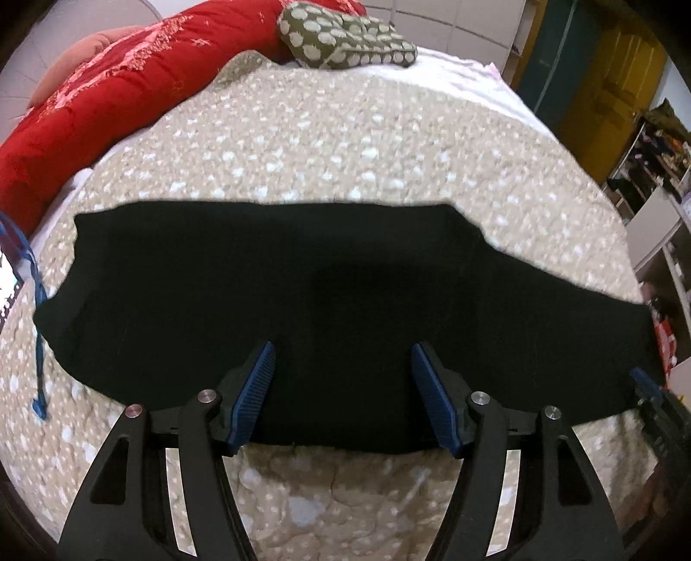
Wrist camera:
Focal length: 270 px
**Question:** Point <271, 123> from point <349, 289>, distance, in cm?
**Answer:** The distance is about 25.4 cm.

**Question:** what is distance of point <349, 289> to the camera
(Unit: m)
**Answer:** Estimated at 0.136 m.

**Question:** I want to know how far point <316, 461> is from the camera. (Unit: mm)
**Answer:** The camera is 109 mm from point <316, 461>.

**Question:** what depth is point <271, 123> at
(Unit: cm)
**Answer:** Somewhere near 27.2 cm.

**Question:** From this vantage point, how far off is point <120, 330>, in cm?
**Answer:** It's 11.8 cm away.

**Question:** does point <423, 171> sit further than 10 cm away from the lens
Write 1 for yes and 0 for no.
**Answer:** 1

